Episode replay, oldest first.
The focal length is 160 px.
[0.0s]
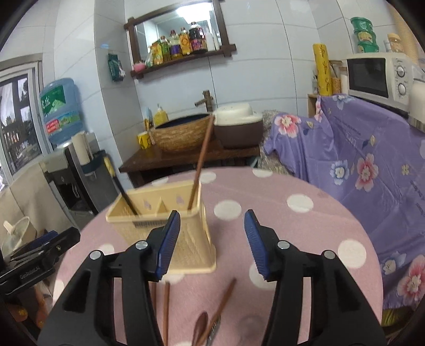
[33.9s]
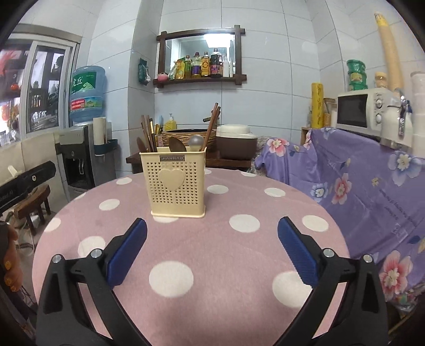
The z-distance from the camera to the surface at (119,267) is 0.063 meters.
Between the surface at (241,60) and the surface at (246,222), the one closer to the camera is the surface at (246,222).
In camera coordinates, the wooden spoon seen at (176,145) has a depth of 0.353 meters.
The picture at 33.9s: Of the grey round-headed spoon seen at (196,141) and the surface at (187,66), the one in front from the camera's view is the grey round-headed spoon seen at (196,141).
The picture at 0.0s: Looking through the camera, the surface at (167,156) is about 0.842 meters away.
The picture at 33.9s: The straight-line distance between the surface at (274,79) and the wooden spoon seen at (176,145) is 1.193 meters.
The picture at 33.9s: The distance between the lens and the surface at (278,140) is 0.862 meters.
